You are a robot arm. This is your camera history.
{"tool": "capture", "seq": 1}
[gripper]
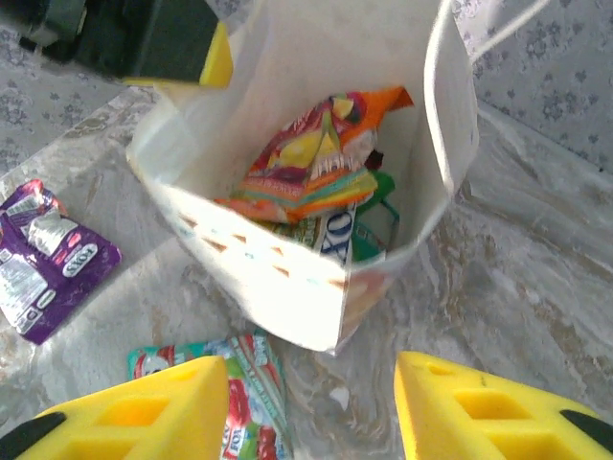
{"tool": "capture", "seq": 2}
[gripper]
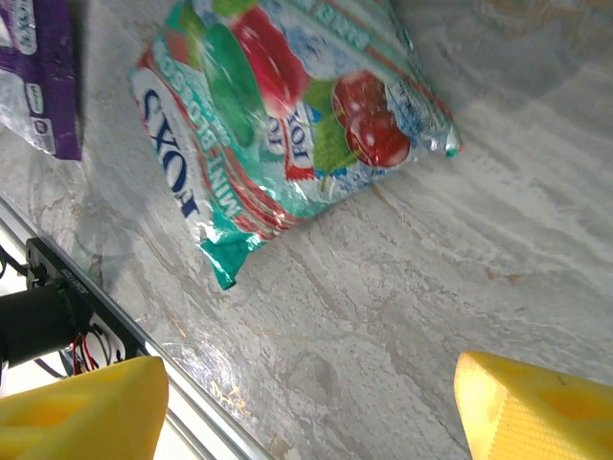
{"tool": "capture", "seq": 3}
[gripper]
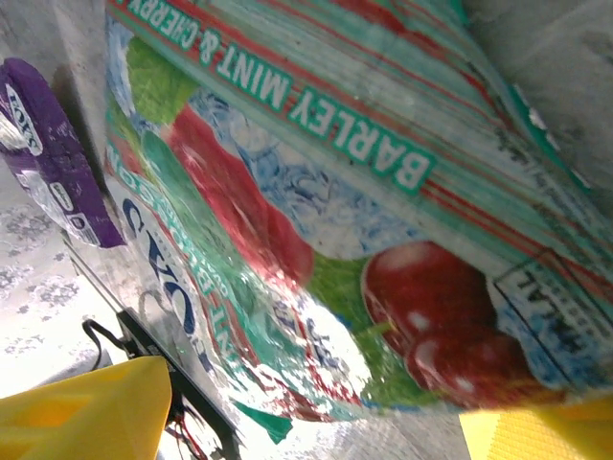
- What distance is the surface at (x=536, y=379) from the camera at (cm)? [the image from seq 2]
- 7.4 centimetres.
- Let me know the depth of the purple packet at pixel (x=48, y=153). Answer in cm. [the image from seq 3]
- 24.8 centimetres.
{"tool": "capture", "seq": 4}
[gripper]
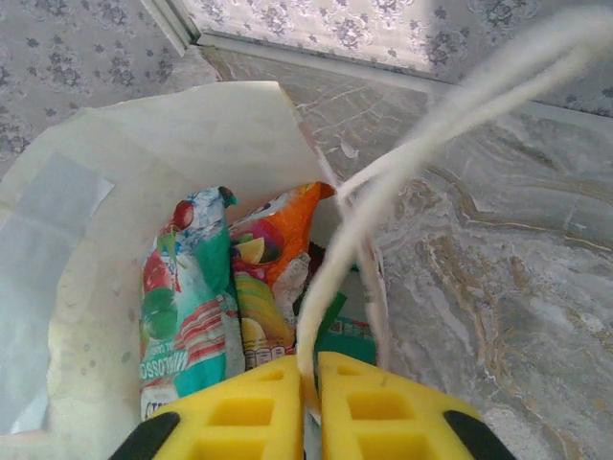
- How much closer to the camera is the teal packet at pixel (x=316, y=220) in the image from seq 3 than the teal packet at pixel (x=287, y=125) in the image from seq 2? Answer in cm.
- 8.5 centimetres.
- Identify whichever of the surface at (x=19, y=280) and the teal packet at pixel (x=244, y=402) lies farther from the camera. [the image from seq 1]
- The surface at (x=19, y=280).
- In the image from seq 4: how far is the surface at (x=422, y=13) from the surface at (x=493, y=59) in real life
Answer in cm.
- 9.1 centimetres.
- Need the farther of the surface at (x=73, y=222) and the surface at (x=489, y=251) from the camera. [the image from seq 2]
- The surface at (x=73, y=222).
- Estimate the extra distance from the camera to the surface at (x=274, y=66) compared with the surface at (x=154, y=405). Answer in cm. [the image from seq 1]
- 23.0 centimetres.
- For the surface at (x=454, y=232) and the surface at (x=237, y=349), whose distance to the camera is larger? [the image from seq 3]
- The surface at (x=237, y=349).
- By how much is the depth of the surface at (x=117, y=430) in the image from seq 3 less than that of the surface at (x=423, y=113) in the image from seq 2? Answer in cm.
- 5.4 centimetres.
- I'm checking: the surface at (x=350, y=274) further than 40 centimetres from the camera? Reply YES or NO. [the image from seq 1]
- NO.
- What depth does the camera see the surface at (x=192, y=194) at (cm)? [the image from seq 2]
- 18.2 centimetres.
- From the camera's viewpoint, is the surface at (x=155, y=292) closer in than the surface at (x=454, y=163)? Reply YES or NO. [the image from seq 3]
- NO.
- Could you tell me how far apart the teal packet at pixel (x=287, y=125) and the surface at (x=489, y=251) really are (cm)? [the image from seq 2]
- 9.0 centimetres.
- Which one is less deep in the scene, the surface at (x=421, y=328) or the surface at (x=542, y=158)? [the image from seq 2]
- The surface at (x=542, y=158).
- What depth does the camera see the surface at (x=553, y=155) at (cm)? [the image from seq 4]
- 37.8 centimetres.
